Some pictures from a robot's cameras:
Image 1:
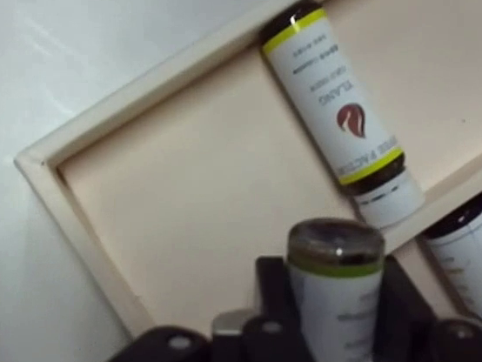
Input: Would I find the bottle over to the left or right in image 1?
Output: right
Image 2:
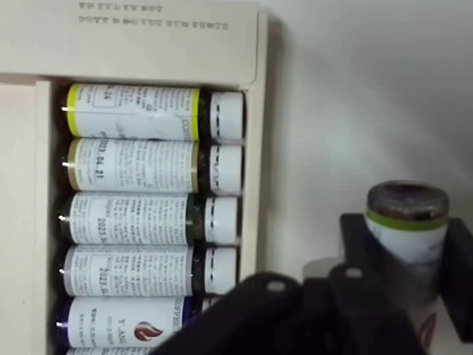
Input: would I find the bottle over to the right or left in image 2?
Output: left
